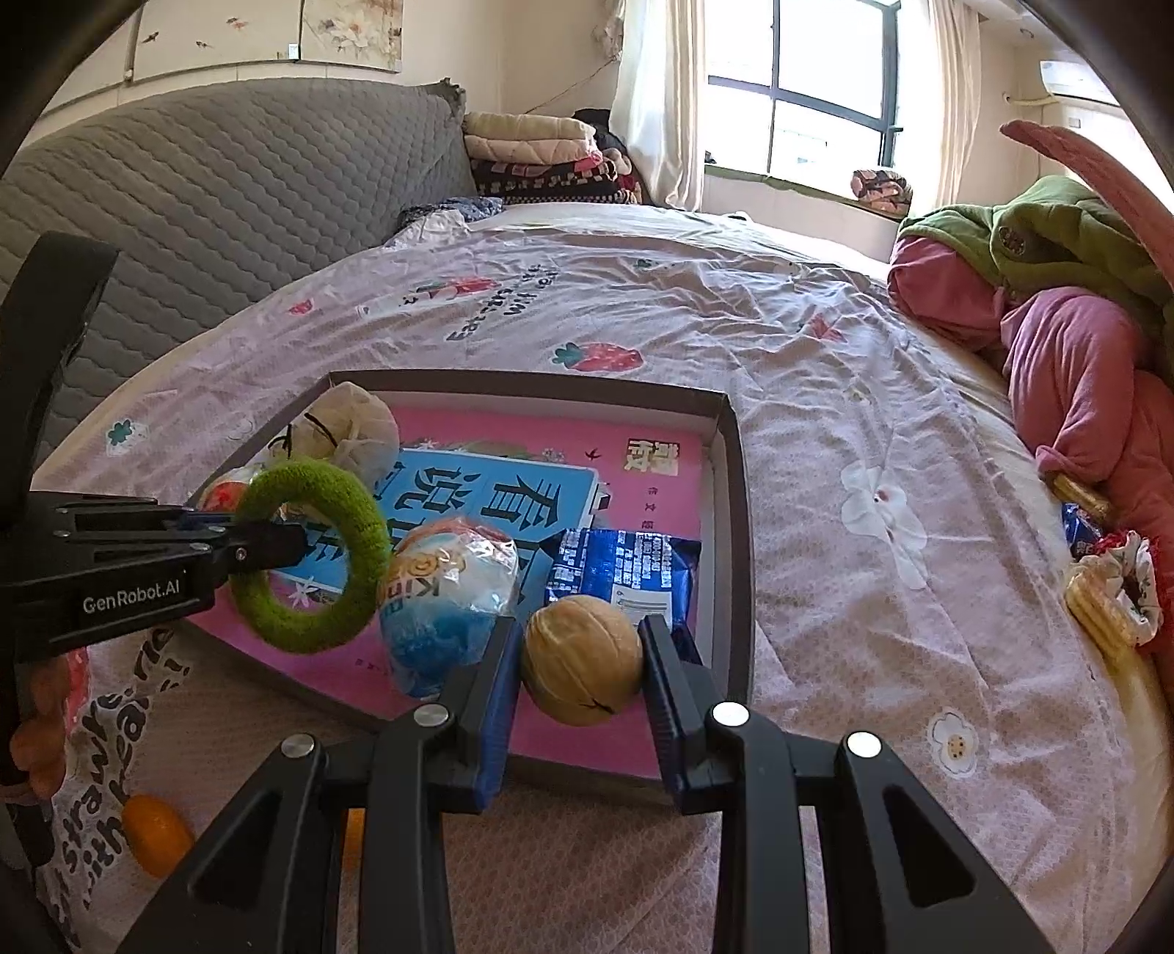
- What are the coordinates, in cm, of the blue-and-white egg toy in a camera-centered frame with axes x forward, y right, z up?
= 13.0, -4.1, -2.4
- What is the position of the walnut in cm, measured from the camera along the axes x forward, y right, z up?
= 9.9, 0.0, -3.3
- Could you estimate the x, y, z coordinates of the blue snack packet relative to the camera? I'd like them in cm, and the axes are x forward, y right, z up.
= 16.5, 1.6, -2.1
